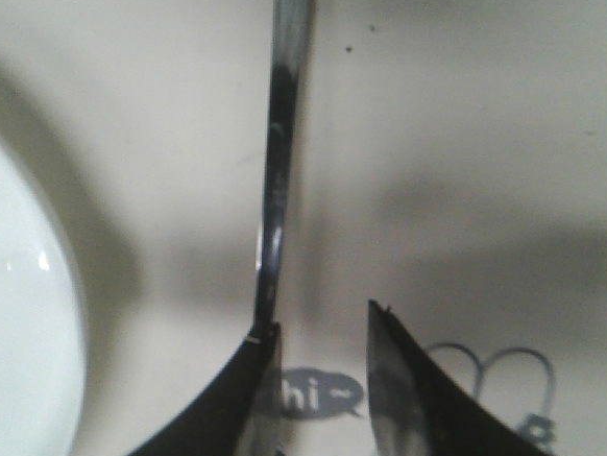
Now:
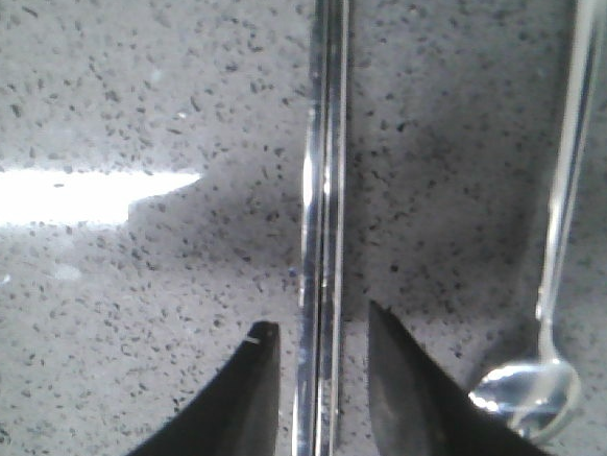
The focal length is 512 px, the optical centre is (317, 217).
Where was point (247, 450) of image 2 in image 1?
on the gripper
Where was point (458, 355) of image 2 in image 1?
out of view
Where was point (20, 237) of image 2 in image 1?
out of view
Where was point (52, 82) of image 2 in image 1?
out of view
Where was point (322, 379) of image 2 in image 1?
out of view
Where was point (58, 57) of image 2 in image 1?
out of view
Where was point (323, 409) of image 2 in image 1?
out of view
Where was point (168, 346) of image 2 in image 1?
out of view
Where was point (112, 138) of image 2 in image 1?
out of view
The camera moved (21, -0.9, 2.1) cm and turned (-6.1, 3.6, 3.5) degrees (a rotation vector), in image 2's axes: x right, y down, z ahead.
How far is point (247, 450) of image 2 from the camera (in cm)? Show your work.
Same point in image 1: it moves with the camera, so can't triangulate
Estimated depth ≈ 7.5 cm
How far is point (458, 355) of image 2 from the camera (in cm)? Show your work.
Same point in image 1: out of view, so can't triangulate
Estimated depth ≈ 16.3 cm
